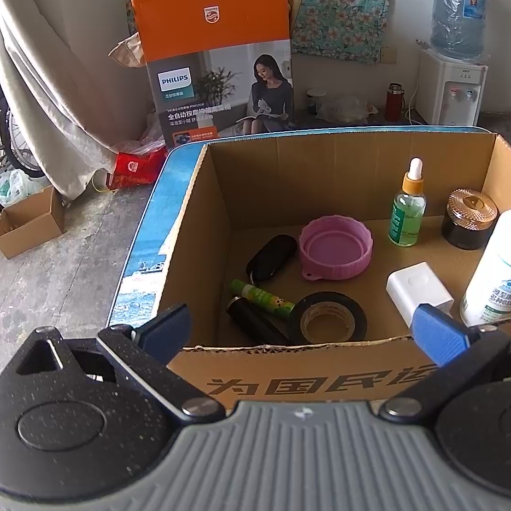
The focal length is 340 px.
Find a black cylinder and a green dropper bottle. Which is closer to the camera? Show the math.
Black cylinder: pixel (254, 322), depth ≈ 28.1 cm
Green dropper bottle: pixel (408, 207), depth ≈ 33.0 cm
Comparison: 28.1 < 33.0
Answer: black cylinder
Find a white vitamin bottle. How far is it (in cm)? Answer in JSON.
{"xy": [509, 269], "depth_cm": 21.5}
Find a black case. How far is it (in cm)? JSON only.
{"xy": [270, 258], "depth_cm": 34.5}
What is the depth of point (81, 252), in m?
1.03
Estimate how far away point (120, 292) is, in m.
0.33
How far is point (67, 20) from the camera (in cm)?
84.1
